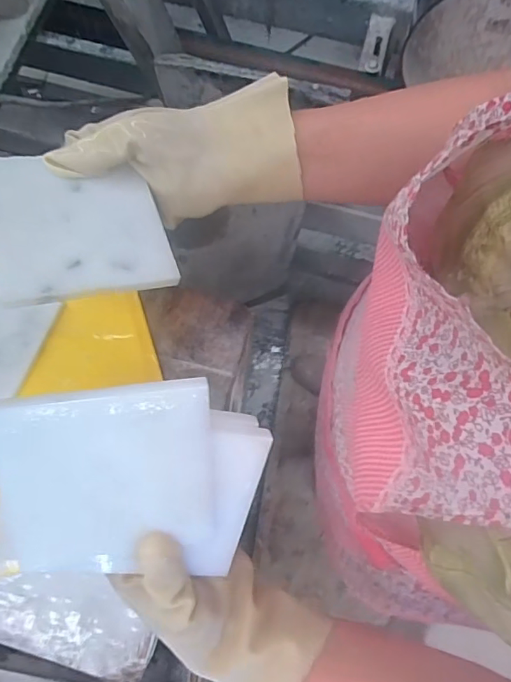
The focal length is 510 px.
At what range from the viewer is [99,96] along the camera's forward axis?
55.27 inches

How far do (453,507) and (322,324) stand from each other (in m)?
1.085

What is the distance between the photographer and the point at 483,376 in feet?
0.612

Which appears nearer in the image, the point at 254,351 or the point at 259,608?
the point at 259,608

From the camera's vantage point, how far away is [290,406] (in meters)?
1.202

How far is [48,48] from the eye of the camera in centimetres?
123.3

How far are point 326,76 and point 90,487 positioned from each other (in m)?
0.875

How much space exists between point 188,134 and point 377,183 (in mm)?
125

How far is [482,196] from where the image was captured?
204 millimetres

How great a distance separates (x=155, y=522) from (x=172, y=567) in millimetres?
29

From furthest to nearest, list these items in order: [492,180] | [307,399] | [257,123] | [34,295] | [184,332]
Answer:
1. [307,399]
2. [184,332]
3. [257,123]
4. [34,295]
5. [492,180]

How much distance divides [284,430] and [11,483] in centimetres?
95.6

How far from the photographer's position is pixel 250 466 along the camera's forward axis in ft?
0.911

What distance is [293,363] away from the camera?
122.5cm

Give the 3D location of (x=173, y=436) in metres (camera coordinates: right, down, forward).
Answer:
(-0.041, 0.047, 0.253)

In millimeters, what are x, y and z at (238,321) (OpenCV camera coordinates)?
(-15, -17, 444)

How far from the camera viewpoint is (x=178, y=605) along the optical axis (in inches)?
11.02

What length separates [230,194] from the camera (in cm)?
33.7

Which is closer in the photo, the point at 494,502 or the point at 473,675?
the point at 494,502

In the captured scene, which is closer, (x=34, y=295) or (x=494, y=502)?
(x=494, y=502)

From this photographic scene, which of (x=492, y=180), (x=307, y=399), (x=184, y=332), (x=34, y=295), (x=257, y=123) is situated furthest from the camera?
(x=307, y=399)

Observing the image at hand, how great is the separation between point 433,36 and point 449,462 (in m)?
0.829

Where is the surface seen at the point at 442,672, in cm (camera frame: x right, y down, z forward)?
(10.8, 19.1, 29.5)
